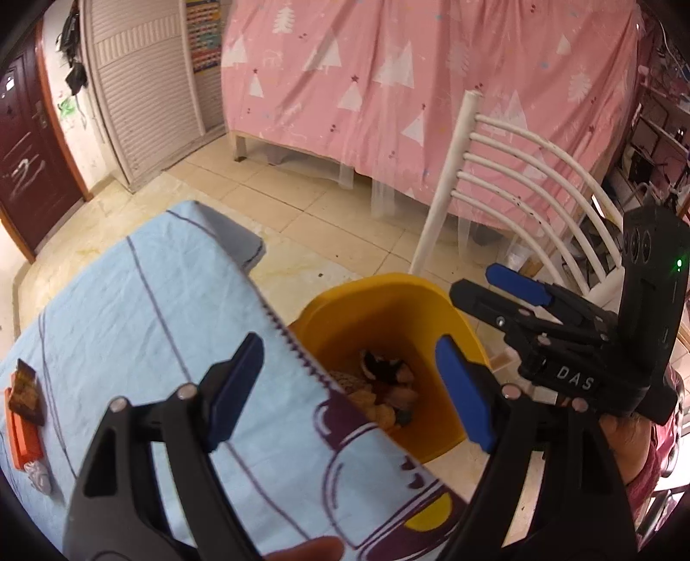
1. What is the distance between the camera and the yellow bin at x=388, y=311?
About 38.1 cm from the camera.
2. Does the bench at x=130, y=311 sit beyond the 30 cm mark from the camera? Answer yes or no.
No
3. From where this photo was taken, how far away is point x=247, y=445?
About 12.4 cm.
